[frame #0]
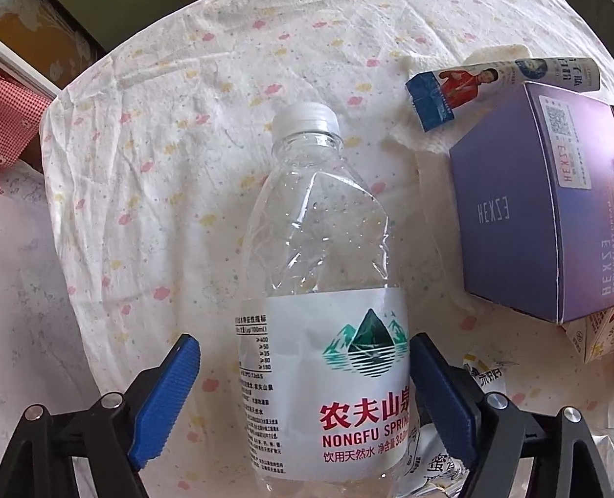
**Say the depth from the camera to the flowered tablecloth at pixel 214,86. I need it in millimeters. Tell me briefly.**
I'd estimate 182 millimeters.

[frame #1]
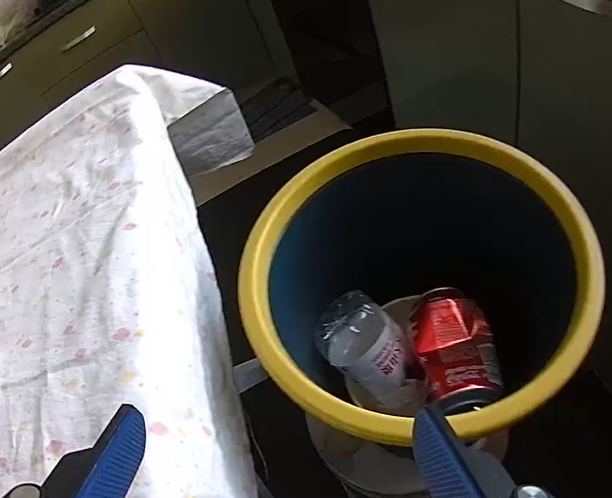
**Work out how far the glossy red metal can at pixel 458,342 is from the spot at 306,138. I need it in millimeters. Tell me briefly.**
It comes to 1240 millimeters.

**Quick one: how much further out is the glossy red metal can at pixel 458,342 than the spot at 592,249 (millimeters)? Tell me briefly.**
Looks like 92 millimeters.

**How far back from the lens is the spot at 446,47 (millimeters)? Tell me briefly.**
648 millimeters, roughly.

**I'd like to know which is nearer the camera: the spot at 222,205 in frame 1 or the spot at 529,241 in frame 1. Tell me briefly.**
It's the spot at 529,241 in frame 1.

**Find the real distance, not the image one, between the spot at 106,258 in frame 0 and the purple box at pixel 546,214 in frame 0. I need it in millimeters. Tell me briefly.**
The distance is about 228 millimeters.

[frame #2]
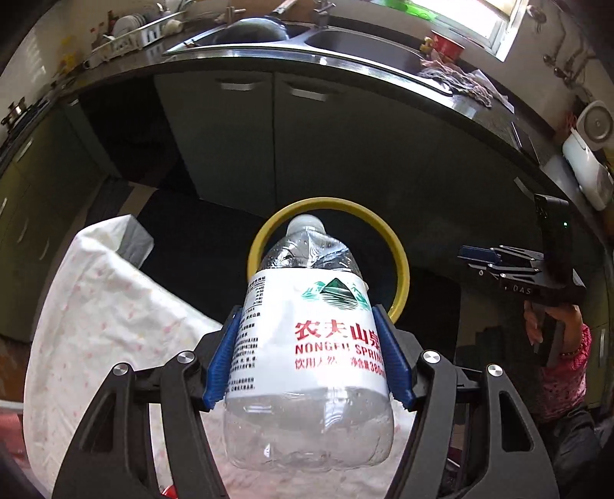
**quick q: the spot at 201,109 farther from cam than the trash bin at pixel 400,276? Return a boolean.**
true

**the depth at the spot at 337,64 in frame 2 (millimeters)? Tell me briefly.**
About 365 millimeters from the camera.

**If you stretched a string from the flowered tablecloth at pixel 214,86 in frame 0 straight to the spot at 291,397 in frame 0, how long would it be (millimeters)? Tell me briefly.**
The distance is about 197 millimeters.

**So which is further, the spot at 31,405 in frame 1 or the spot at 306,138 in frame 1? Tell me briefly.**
The spot at 306,138 in frame 1 is more distant.

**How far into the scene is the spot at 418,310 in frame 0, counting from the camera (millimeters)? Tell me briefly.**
Estimated at 142 millimeters.

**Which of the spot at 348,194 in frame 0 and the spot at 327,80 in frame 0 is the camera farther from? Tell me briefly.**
the spot at 327,80 in frame 0

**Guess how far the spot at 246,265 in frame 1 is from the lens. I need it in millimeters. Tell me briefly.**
It's roughly 277 millimeters from the lens.

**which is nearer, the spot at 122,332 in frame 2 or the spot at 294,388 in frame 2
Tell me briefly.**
The spot at 294,388 in frame 2 is nearer the lens.

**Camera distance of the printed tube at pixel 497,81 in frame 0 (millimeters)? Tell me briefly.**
That's 117 millimeters.

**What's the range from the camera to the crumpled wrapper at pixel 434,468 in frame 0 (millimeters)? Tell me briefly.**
About 95 millimeters from the camera.

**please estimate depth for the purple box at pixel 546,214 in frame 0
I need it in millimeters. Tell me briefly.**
Roughly 69 millimeters from the viewpoint.

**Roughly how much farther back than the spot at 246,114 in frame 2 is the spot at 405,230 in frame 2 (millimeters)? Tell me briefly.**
Close to 239 millimeters.

